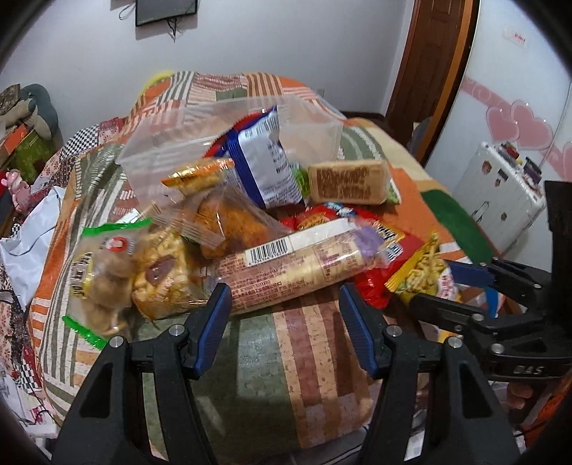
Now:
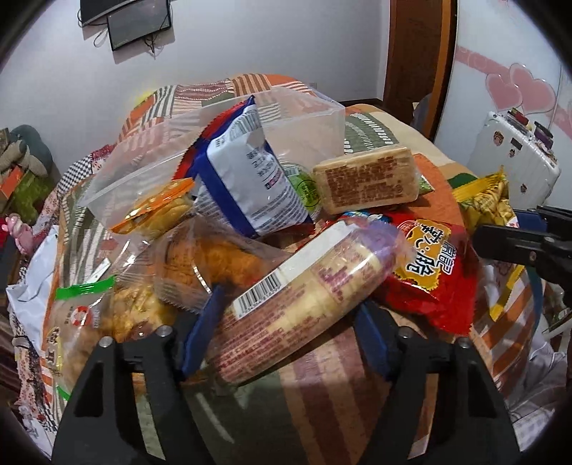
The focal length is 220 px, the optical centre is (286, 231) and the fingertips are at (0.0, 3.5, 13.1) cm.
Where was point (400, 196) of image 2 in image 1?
[367, 198]
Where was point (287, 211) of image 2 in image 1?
[288, 192]
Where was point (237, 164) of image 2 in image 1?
[260, 151]
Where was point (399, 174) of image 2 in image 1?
[370, 182]
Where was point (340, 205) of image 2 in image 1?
[323, 197]
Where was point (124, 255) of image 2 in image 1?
[152, 208]
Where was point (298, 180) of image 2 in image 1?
[298, 173]
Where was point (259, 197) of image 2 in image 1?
[271, 177]
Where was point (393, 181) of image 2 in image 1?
[364, 186]
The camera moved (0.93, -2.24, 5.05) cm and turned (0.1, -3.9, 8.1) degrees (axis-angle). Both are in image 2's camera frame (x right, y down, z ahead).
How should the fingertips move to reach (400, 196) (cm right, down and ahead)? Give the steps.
In image 1: (367, 198)
Lens distortion: too large to triangulate
Depth ≈ 13.4 cm
Right of the camera ≈ 7.7 cm
Down from the camera ≈ -2.4 cm
From the fingertips = (right, down, depth) − fingertips = (7.7, -2.4, 13.4) − (0.0, 3.5, 13.1) = (7.7, -5.9, 0.3) cm
If I closed now, would that point be between the fingertips? no
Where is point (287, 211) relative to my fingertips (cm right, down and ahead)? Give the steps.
In image 1: (288, 192)
Lens distortion: small
Corrected for the turn = (288, 192) rotated by (-0.1, 3.9, -8.1) degrees = (297, 191)
Disparity in y = 191 − 211 = -20 px
Pixels from centre = 191 − 231 = -40 px
Depth = (focal length × move down − pixels from centre × move ahead) / disparity = (220 × (-2.24) − (-40) × 5.05) / (-20) = (-492.8 − (-202)) / (-20) = -290.8 / (-20) = 14.5 cm
Right of the camera = (x − centre x) × depth / focal length = (287 − 286) × 14.5 / 220 = 0.1 cm
Down from the camera = (y − centre y) × depth / focal length = (211 − 231) × 14.5 / 220 = -1.3 cm
From the fingertips = (right, down, depth) − fingertips = (0.1, -1.3, 14.5) − (0.0, 3.5, 13.1) = (0.1, -4.8, 1.4) cm
If I closed now, would that point be between the fingertips? no
